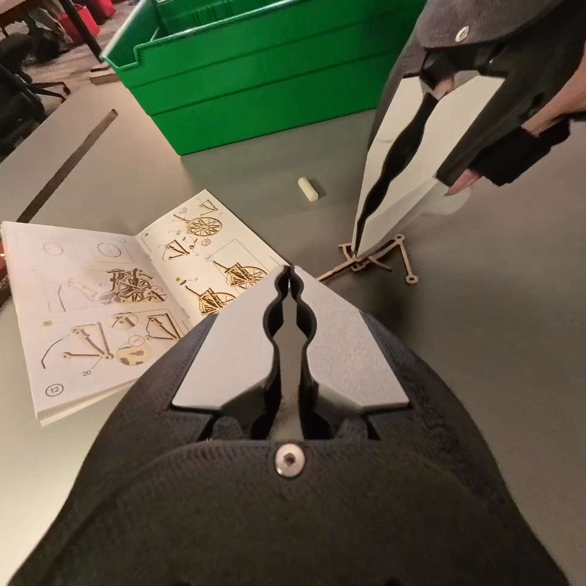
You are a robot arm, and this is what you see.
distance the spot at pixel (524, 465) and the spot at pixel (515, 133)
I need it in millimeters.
156 millimeters.
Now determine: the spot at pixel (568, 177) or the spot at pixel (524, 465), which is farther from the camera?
The spot at pixel (568, 177).
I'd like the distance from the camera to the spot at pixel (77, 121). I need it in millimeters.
424 millimeters.
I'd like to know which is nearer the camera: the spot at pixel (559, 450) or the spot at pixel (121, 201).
The spot at pixel (559, 450).
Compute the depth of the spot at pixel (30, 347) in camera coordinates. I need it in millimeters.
129 millimeters.
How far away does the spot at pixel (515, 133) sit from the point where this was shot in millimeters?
111 millimeters.
